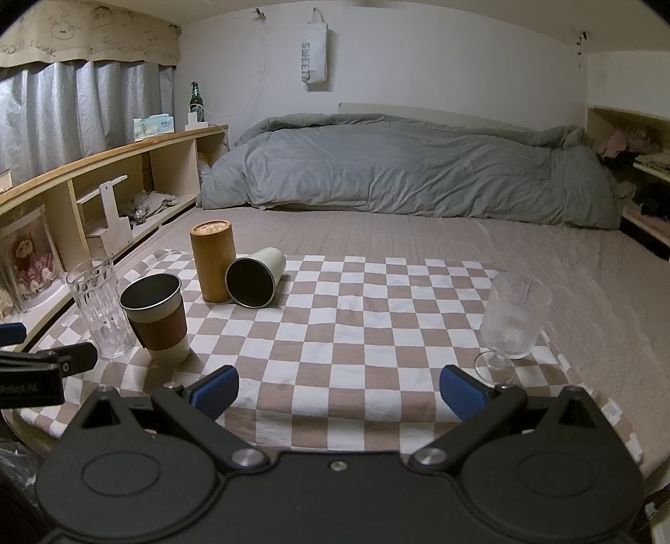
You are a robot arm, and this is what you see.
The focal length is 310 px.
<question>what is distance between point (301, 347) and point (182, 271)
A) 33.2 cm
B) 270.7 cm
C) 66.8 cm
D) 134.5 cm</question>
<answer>A</answer>
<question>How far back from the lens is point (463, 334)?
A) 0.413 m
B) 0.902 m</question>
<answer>A</answer>
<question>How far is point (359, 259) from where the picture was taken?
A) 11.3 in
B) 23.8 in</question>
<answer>B</answer>
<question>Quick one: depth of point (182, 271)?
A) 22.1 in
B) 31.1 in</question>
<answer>A</answer>
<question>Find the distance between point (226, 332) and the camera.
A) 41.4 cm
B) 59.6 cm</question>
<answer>A</answer>
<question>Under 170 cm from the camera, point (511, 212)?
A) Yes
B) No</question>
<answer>A</answer>
